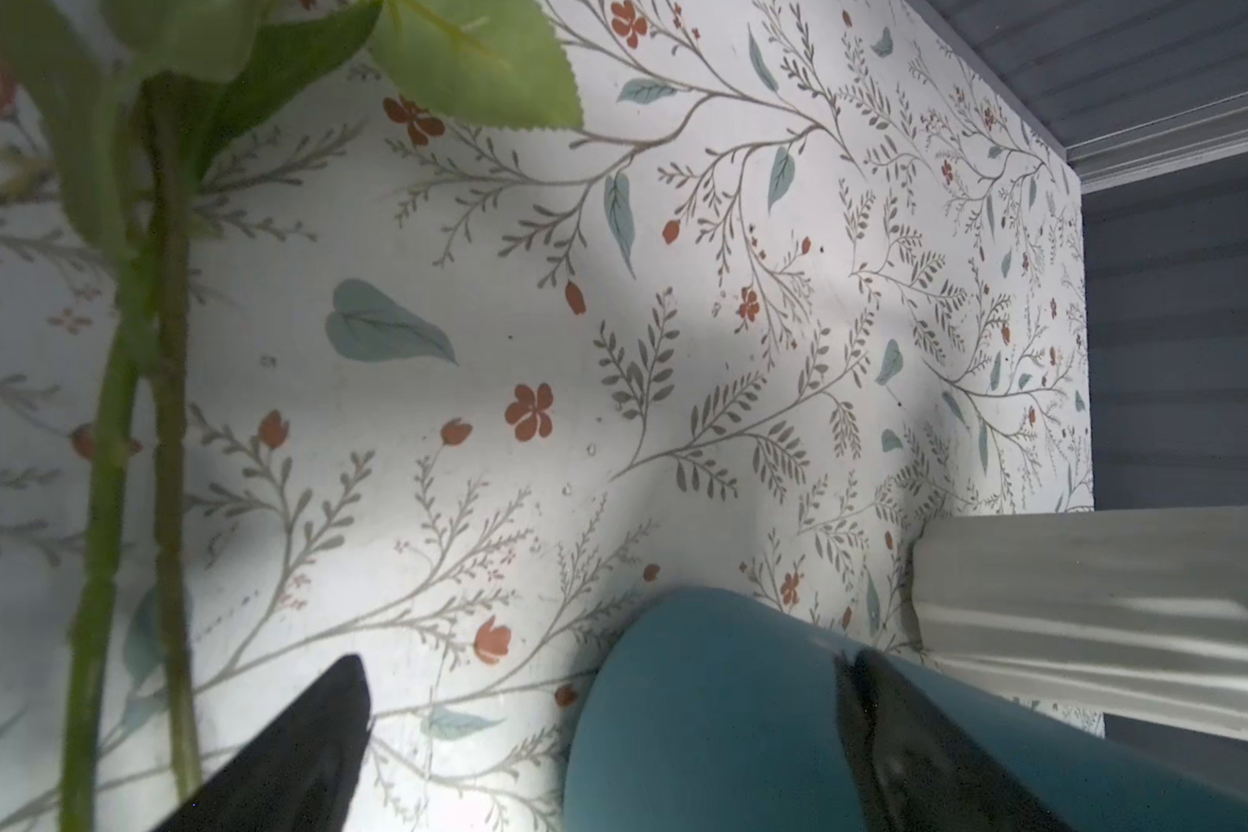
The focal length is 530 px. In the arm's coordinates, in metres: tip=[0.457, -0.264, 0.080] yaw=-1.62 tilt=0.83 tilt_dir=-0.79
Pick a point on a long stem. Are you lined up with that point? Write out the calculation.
Long stem: pixel (121, 374)
Where the gripper would land if lowered vertically: (467, 604)
Error right in the image ≈ -0.073 m
Error up in the image ≈ 0.053 m
Image right, in the arm's axes = (cos(yaw), sin(yaw)) = (cos(-1.62), sin(-1.62)) = (-0.049, -0.999)
Image up, in the arm's axes = (-sin(yaw), cos(yaw)) = (0.999, -0.049)
Move = error right × image right + error up × image up = -0.073 × (-0.049, -0.999) + 0.053 × (0.999, -0.049) = (0.057, 0.070) m
Target = tip + move = (0.457, -0.264) + (0.057, 0.070) = (0.514, -0.194) m
Distance to move = √(0.057² + 0.070²) = 0.090 m
Lined up (within 0.02 m)? 0.090 ≥ 0.02, so no
